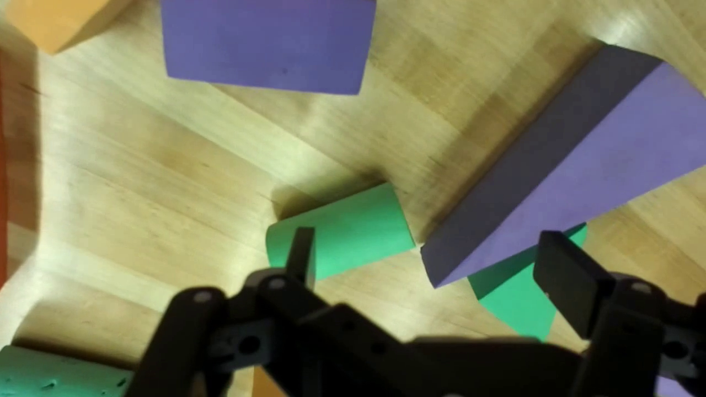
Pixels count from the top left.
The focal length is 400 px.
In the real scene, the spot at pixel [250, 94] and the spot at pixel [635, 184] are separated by 7.6 inches, point to point.
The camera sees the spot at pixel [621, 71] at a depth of 7.2 inches.
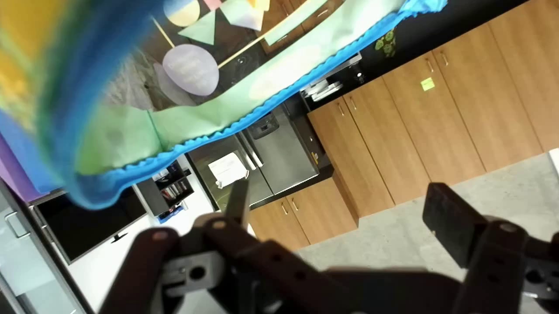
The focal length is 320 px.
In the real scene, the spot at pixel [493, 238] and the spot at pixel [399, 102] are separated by 98.6 inches, point to point.
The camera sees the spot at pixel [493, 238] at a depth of 4.2 inches.
